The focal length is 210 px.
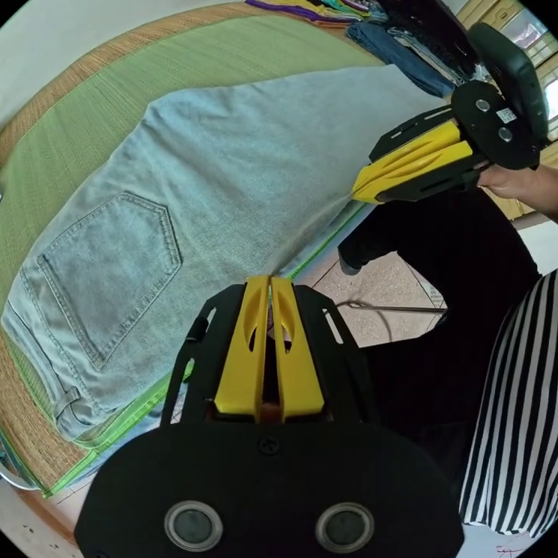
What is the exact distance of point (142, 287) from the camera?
0.24 metres

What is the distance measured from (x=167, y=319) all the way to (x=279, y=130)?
13.16 inches

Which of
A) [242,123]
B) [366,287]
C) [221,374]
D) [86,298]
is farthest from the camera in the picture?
[366,287]

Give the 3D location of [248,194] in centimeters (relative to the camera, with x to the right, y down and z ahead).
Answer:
(-4.2, -11.9, 28.2)

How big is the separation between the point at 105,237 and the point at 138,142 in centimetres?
16.8

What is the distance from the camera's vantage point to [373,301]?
110.1cm

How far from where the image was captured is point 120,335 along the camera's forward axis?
21.2cm

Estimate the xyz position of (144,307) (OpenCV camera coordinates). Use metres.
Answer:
(-0.169, 0.034, 0.232)

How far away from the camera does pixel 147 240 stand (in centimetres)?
24.9

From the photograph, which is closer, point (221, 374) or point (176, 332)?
point (221, 374)

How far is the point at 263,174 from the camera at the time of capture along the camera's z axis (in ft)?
0.95

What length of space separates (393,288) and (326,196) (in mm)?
1028

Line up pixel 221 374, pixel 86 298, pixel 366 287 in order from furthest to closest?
pixel 366 287, pixel 86 298, pixel 221 374

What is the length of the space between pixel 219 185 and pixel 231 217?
54 millimetres

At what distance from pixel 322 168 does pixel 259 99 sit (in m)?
0.19

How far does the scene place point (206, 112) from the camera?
11.03 inches

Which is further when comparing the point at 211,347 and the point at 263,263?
the point at 263,263

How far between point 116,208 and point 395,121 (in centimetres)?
56.6

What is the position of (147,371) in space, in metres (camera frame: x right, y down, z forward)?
(-0.161, 0.111, 0.211)

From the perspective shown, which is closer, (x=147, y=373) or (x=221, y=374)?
(x=221, y=374)

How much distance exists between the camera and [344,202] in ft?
0.97

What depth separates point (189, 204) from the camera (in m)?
0.26

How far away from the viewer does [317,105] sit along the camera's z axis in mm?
326
